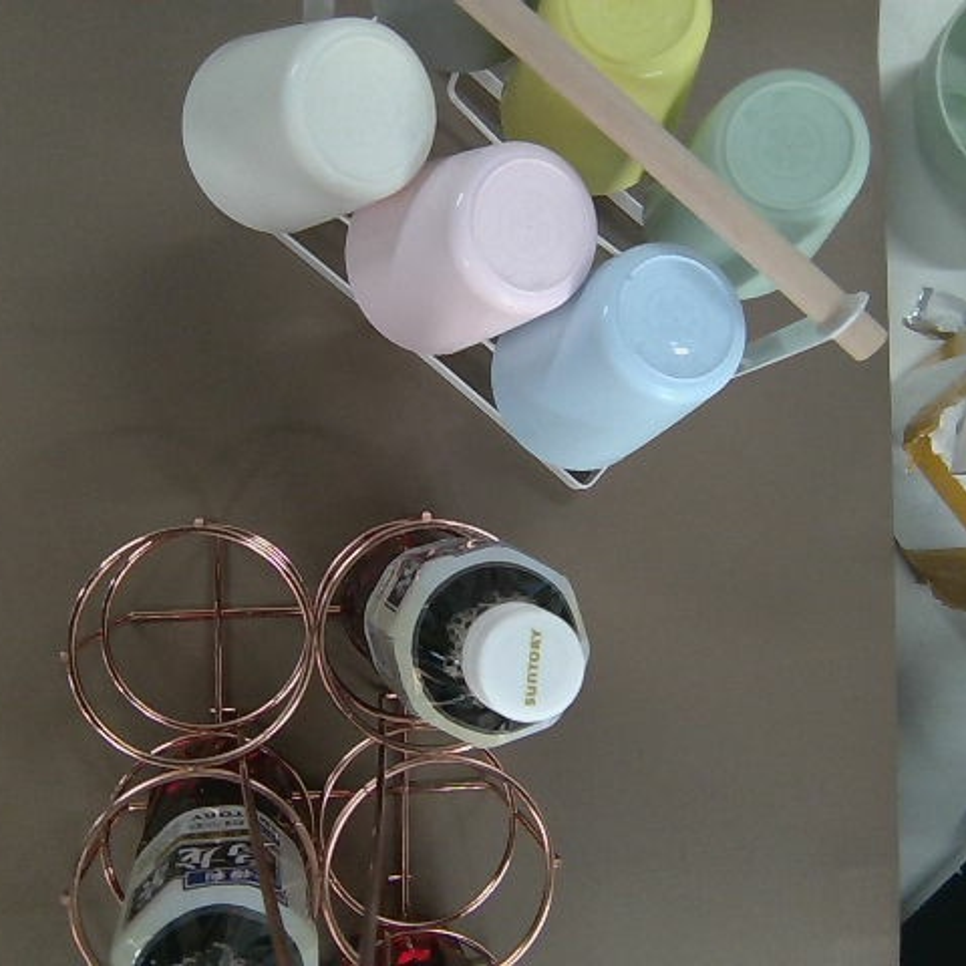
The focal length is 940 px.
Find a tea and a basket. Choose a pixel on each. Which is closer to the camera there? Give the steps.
Tea: at (481, 632), depth ~ 26.0 cm
Basket: at (188, 647), depth ~ 44.7 cm
Comparison: 26.0 < 44.7
Closer: tea
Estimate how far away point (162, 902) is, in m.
0.29
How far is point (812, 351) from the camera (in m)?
0.50
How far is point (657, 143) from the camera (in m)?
0.31
